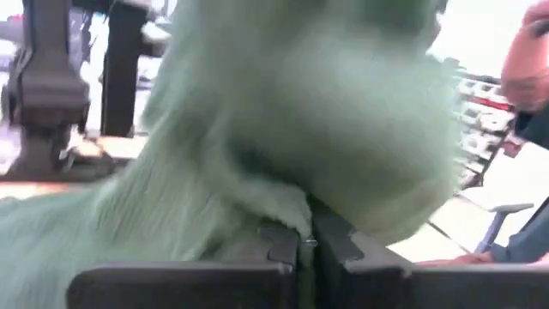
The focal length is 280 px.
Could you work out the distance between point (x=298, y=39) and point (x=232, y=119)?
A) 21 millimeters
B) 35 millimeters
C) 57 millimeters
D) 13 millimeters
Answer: B
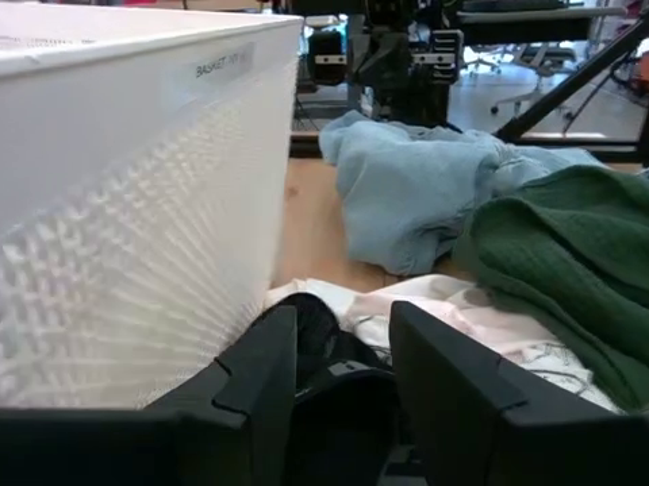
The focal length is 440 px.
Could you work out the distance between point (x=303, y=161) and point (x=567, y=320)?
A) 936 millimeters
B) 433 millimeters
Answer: B
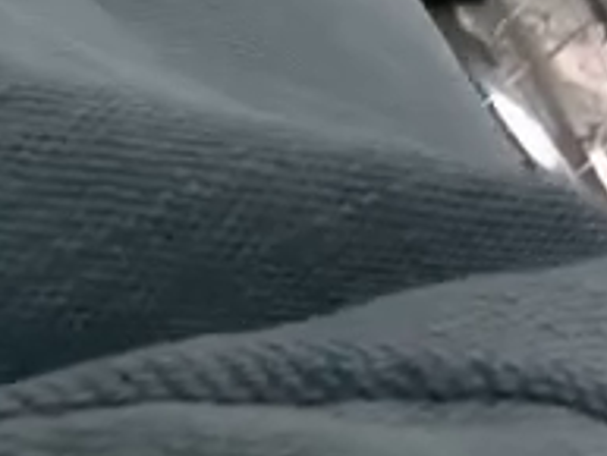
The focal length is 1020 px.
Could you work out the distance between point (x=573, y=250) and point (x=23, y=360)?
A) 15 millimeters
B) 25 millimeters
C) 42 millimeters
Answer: C
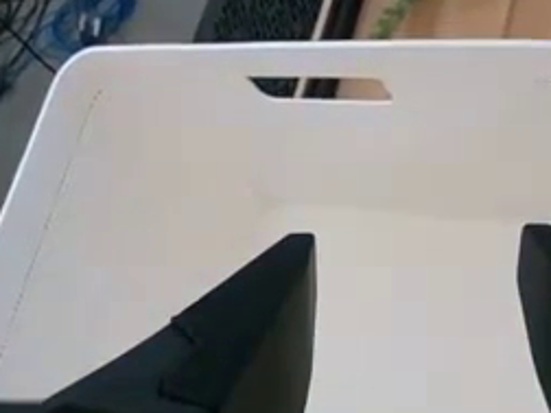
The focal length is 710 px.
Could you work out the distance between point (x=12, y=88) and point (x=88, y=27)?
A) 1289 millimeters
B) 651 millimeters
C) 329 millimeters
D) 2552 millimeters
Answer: C
